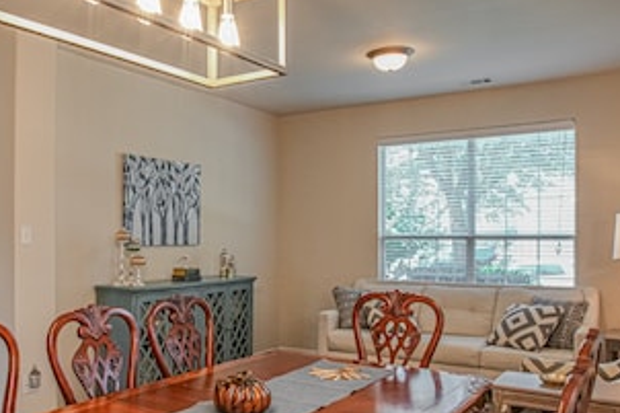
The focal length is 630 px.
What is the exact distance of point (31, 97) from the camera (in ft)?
12.1

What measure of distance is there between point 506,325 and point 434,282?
3.51ft

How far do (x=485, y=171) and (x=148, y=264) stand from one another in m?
3.14

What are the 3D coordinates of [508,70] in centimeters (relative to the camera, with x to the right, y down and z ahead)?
(149, -106, 549)

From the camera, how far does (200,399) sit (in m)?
2.13

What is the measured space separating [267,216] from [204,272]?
1266 millimetres

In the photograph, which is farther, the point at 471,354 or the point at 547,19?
the point at 471,354

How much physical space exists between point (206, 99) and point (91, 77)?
1484 millimetres

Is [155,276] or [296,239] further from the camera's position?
[296,239]

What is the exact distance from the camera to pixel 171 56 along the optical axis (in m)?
2.69

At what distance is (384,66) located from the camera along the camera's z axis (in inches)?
183

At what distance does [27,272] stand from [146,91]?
201 centimetres

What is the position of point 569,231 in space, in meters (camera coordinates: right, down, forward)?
(2.07, 0.22, 5.81)

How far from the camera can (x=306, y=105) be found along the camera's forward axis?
21.3 ft

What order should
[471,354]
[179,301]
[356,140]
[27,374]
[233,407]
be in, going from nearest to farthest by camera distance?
[233,407], [179,301], [27,374], [471,354], [356,140]

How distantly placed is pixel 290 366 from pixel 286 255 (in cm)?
414

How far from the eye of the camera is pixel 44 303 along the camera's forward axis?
3712 mm

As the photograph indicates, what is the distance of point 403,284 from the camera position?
612cm

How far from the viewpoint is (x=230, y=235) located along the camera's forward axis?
20.0 feet

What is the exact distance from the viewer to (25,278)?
11.7 ft

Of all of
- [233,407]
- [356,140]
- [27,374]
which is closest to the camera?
[233,407]

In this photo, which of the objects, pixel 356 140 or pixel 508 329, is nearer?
pixel 508 329

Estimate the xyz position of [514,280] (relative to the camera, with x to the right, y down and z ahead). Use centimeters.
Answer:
(171, 66, 599)
